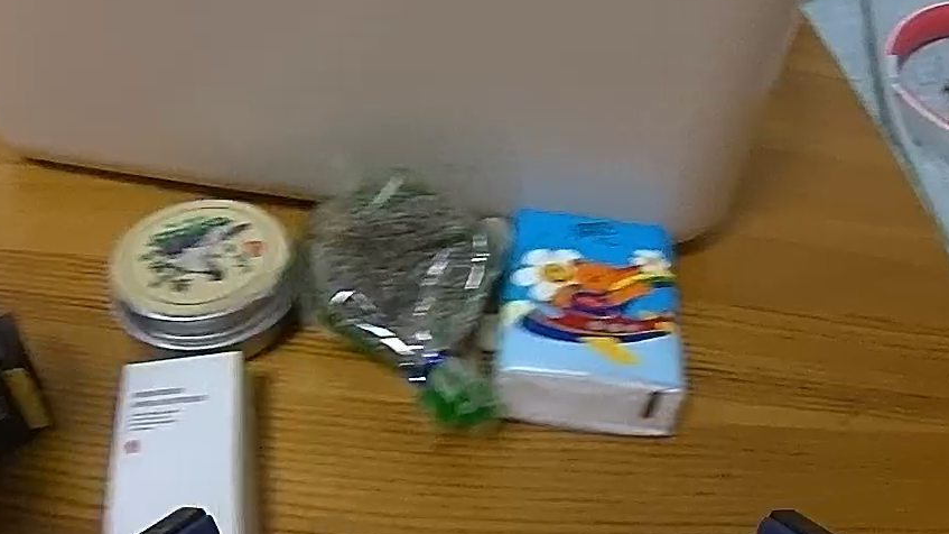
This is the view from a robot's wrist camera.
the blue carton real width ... 4.7 cm.
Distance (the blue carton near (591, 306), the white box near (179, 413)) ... 11.0 cm.
